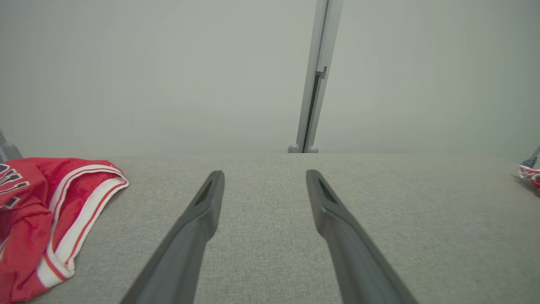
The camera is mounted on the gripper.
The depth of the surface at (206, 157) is fifteen inches.
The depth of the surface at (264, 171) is fourteen inches.
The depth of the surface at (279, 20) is twenty-two inches.
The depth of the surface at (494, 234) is ten inches.
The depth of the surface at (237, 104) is twenty-six inches.
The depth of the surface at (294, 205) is eleven inches.
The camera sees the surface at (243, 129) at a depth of twenty-eight inches.
